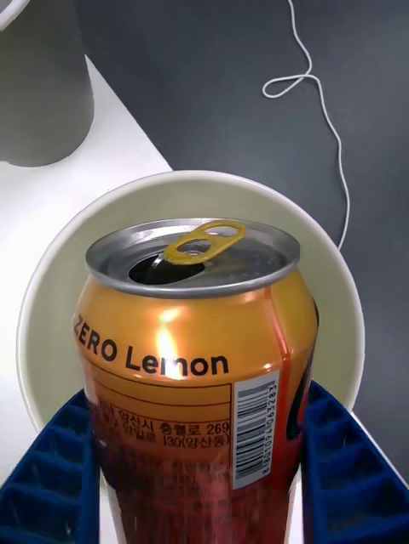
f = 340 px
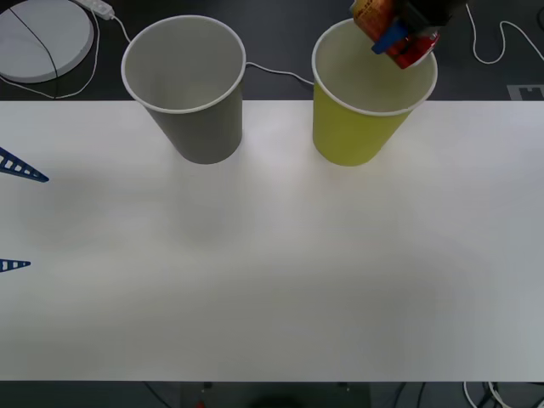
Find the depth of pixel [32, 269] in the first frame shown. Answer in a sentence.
The camera is separated from pixel [32, 269] in the first frame shown by 16.2 inches.
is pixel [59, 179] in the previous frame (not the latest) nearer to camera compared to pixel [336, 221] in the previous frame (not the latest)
Yes.
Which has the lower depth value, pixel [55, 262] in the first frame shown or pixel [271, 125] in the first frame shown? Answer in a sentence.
Of the two, pixel [55, 262] in the first frame shown and pixel [271, 125] in the first frame shown, the one nearest the camera is pixel [55, 262] in the first frame shown.
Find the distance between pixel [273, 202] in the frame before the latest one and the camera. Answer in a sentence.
Seen from the camera, pixel [273, 202] in the frame before the latest one lies at a depth of 8.1 inches.
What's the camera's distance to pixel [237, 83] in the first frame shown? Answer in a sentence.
The distance between the camera and pixel [237, 83] in the first frame shown comes out to 32.1 inches.
